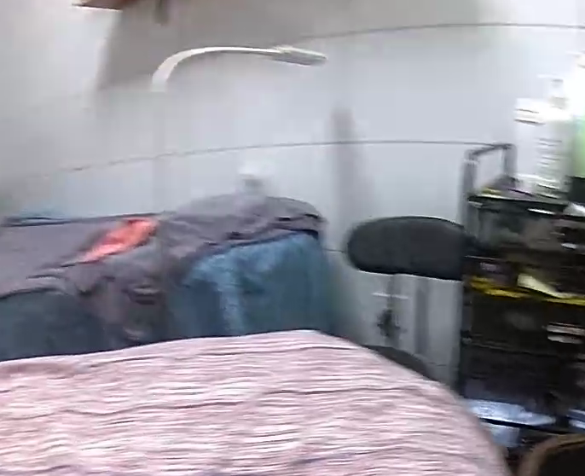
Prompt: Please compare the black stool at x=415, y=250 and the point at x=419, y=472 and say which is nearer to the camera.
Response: the point at x=419, y=472

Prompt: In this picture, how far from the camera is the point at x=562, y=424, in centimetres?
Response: 71.3 cm

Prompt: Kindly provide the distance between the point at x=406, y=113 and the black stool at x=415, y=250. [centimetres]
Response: 38.4 cm

